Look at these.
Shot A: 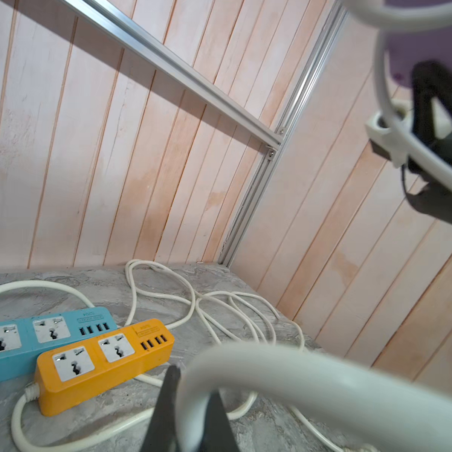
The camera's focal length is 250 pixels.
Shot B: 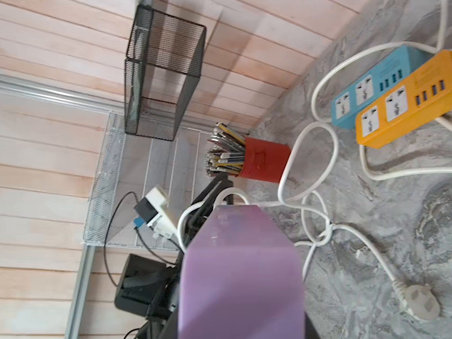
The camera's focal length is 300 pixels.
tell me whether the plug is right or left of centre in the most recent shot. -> Right.
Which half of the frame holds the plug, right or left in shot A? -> Left.
